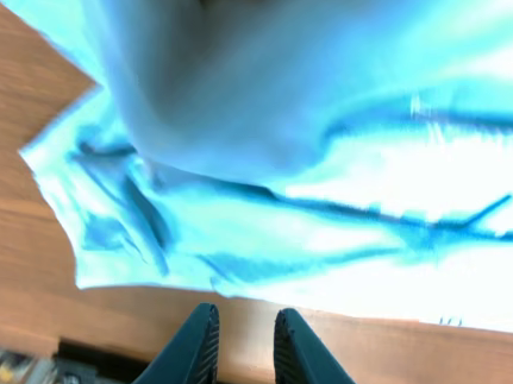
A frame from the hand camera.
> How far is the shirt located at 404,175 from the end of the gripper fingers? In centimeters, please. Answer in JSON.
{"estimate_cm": 13.1}
